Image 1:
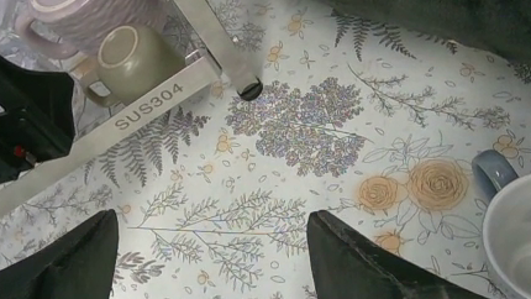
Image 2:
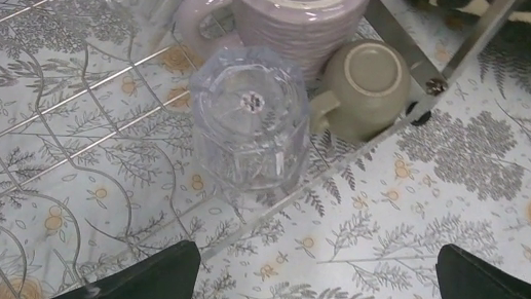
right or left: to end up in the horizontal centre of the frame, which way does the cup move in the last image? left
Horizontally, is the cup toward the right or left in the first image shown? left
